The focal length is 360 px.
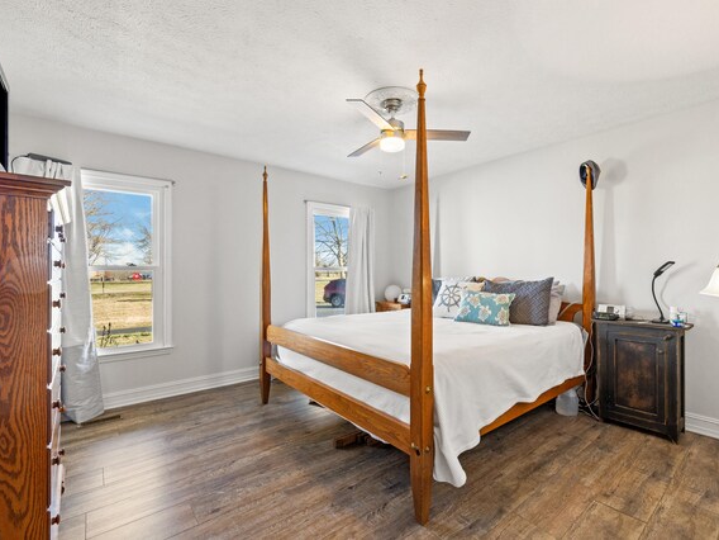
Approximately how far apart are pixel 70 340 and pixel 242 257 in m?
1.63

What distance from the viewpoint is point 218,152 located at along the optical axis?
152 inches

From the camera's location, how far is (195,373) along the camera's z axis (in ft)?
12.5

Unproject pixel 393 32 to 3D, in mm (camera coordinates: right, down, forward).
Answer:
(179, -1230, 1874)

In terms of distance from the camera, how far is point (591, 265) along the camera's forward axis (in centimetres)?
304

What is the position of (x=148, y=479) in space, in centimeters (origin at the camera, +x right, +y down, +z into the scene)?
(-123, 123, 219)

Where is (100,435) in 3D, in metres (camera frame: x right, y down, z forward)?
(-1.92, 1.23, 2.80)

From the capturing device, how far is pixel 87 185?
132 inches

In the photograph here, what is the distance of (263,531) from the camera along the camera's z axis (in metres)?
1.72

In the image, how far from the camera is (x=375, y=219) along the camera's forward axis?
526cm

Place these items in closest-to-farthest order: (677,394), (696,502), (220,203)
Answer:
(696,502) < (677,394) < (220,203)

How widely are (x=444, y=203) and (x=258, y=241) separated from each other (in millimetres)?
2346

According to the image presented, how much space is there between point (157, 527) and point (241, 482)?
0.45 meters

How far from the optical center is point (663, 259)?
279cm

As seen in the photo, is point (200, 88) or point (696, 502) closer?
point (696, 502)

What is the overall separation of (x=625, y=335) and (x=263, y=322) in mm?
2978

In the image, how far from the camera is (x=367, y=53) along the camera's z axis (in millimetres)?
2060

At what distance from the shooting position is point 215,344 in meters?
3.94

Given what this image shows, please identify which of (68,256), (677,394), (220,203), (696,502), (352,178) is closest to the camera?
(696,502)

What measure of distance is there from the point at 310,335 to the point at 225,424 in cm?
103

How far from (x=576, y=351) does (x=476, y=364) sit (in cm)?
136

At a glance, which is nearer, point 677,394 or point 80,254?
point 677,394

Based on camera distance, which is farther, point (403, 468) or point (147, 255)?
point (147, 255)
